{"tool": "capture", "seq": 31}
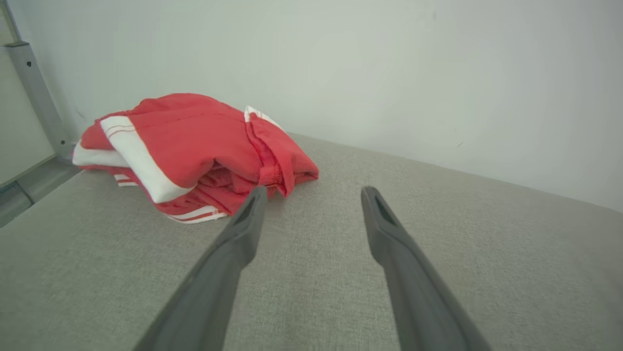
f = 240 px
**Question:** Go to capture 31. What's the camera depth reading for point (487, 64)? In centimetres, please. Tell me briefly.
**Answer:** Close to 48 centimetres.

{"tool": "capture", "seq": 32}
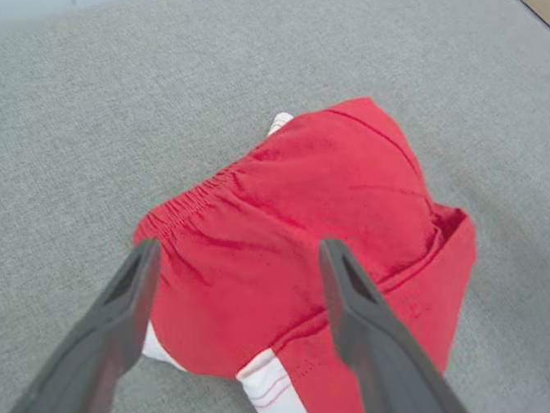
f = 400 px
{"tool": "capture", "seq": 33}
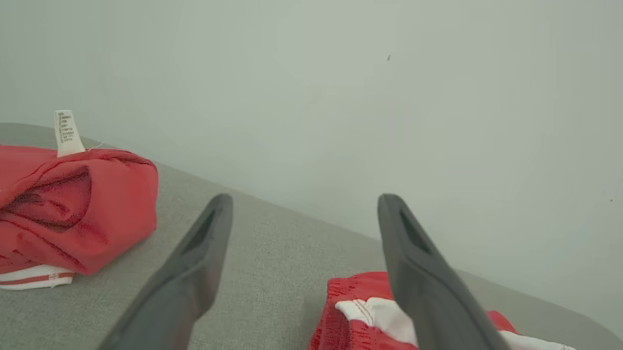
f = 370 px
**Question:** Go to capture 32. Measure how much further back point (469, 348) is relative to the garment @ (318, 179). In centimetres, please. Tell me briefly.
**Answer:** Approximately 7 centimetres.

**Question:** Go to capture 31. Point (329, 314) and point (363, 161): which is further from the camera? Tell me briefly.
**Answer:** Point (363, 161) is further away.

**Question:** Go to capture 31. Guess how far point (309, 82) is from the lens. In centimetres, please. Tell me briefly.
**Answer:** Depth: 54 centimetres.

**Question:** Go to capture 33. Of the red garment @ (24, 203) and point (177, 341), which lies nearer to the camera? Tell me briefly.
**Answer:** Point (177, 341), by the look of it.

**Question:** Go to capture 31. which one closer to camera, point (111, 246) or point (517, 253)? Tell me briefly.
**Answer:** point (111, 246)

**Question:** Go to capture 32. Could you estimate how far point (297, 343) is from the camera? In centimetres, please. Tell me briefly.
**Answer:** 17 centimetres or so.

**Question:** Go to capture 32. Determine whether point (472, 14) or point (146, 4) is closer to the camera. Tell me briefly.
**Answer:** Closer: point (146, 4)

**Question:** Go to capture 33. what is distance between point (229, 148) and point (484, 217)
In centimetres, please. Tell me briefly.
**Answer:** Approximately 51 centimetres.

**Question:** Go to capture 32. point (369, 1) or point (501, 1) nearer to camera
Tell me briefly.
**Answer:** point (369, 1)

